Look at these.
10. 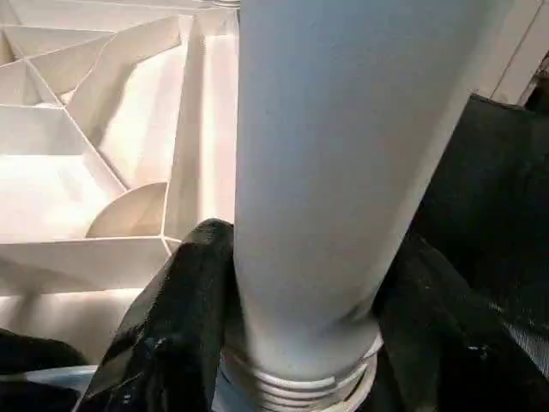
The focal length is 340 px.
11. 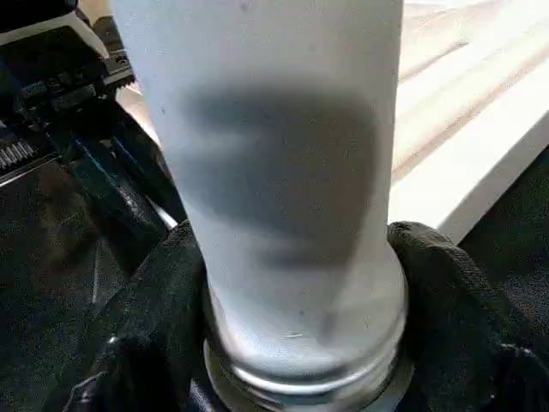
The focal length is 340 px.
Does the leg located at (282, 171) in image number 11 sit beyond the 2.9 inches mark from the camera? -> Nope
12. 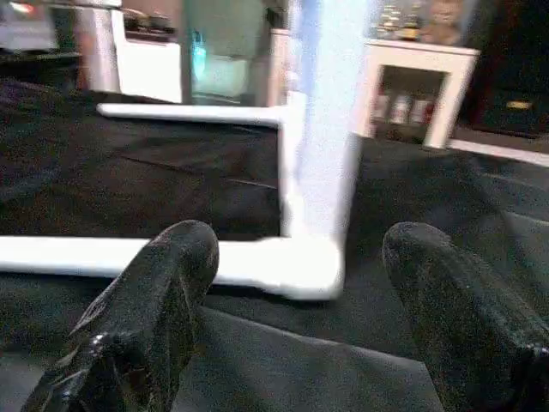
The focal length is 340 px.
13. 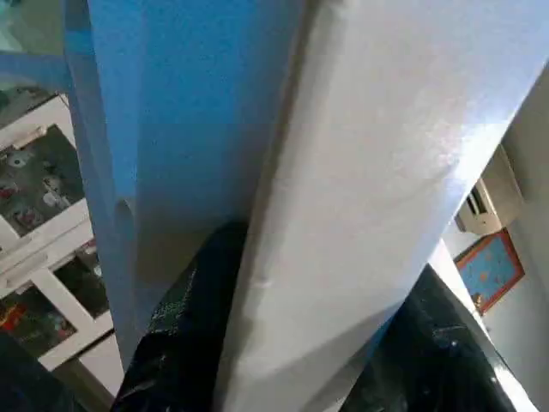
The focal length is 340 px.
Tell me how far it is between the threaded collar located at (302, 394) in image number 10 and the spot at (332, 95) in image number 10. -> About 2.8 inches.
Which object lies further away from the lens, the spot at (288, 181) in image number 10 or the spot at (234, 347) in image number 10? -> Probably the spot at (234, 347) in image number 10.
